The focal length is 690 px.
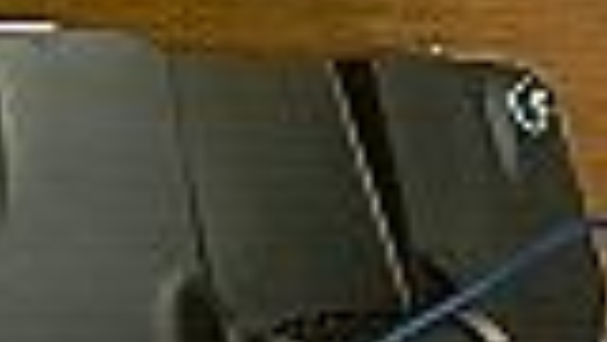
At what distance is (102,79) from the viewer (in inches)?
19.95

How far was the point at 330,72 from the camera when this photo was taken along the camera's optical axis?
666 mm

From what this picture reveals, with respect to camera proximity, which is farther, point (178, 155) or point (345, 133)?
point (345, 133)

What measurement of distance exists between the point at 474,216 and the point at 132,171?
309mm

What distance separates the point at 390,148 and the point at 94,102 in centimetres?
25.1

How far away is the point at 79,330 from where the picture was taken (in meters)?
0.438

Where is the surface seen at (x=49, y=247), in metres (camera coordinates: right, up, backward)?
(-0.167, -0.050, -0.450)

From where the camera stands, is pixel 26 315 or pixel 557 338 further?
pixel 557 338

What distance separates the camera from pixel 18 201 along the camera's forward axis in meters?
0.452

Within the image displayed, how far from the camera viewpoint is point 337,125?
2.102 feet

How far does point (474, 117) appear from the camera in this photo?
2.186 ft

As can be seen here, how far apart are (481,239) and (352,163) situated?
135 millimetres

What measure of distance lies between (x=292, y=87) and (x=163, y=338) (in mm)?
275

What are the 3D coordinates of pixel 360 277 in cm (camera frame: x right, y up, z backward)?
(4.8, -9.0, -58.0)

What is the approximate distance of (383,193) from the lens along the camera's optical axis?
611 millimetres

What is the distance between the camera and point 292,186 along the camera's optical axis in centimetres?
58.7

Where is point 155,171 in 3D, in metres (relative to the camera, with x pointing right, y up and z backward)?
(-0.106, 0.000, -0.498)

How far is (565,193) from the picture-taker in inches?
27.47

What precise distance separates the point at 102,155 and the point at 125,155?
0.016 m

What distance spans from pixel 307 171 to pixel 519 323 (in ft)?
0.766
